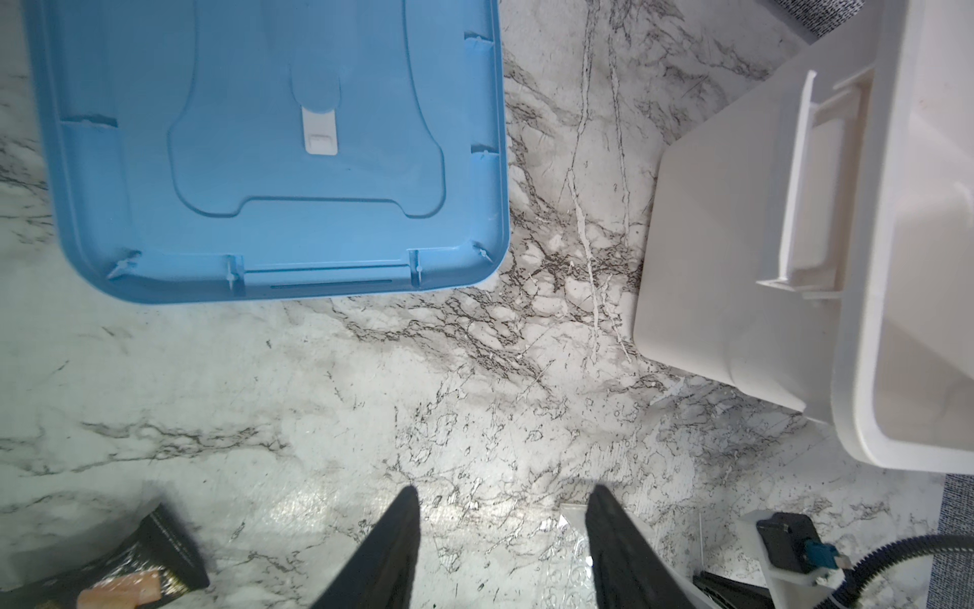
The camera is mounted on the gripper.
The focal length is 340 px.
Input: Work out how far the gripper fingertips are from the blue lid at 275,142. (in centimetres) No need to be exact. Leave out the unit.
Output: 23
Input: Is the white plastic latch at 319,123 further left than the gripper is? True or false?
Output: true
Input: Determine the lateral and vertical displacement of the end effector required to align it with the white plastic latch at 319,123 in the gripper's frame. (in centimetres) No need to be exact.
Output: left: 11, up: 9
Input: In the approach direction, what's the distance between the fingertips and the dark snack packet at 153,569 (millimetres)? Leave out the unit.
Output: 47
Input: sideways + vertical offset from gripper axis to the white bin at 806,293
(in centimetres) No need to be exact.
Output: right: 15, up: 2
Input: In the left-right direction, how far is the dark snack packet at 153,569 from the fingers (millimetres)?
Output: left: 187
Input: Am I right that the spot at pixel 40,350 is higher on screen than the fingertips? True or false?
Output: true
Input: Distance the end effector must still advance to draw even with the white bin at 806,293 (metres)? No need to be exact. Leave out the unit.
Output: 0.09
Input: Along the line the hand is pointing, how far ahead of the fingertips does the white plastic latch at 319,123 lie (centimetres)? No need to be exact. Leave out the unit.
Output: 18
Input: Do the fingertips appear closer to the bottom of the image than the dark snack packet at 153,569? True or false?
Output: false
